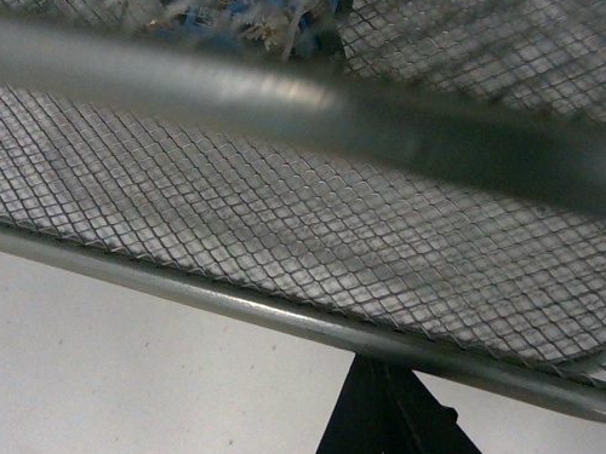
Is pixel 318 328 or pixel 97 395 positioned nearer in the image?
pixel 318 328

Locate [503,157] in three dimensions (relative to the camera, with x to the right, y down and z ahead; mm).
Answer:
(46, -16, 109)

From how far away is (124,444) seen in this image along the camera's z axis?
0.629 ft

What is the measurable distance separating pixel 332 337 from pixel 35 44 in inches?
3.64

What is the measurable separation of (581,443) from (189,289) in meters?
0.150

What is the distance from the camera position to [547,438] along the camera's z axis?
0.163 meters

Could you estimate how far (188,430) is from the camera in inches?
7.39

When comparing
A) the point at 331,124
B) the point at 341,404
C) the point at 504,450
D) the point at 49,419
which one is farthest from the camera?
the point at 49,419

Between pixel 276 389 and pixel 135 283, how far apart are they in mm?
103

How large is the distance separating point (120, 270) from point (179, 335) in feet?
0.341

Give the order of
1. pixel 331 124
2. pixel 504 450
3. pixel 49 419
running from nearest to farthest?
pixel 331 124 < pixel 504 450 < pixel 49 419

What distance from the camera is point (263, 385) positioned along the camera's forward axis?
0.609 feet

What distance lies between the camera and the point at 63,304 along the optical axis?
0.208m

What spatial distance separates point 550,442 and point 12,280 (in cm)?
22.7

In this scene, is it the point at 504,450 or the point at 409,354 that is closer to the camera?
the point at 409,354

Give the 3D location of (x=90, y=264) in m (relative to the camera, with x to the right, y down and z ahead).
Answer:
(-0.044, 0.008, 0.100)

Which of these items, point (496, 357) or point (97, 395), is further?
point (97, 395)

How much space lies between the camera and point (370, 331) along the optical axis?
3.42 inches

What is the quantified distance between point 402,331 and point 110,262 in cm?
6.0

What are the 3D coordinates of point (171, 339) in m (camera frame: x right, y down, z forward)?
(-0.053, 0.046, 0.196)

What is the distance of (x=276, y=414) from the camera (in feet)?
0.599

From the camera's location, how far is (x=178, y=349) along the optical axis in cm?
19.5

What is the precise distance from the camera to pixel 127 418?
7.62 inches
